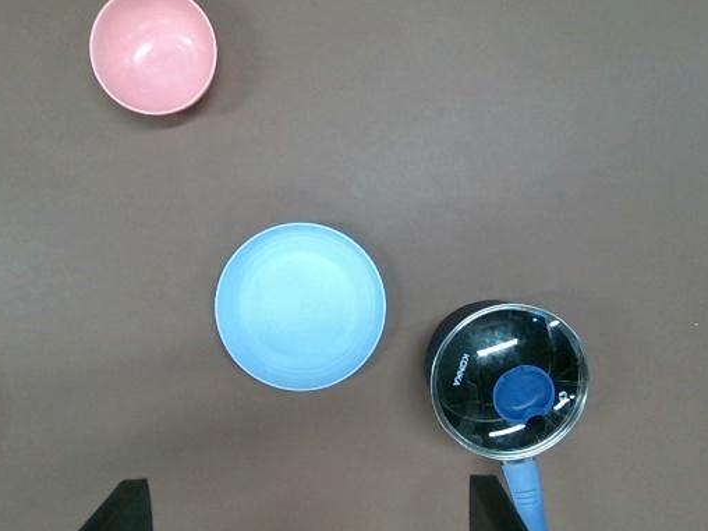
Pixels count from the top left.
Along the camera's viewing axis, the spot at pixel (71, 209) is 25in out.
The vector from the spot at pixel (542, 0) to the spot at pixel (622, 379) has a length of 18in.
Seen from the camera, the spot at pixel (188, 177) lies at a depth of 25in.
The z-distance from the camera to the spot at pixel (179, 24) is 24in.
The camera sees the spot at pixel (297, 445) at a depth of 26in.
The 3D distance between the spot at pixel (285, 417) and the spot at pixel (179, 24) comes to 19in.
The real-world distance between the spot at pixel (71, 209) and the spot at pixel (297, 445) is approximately 16in.
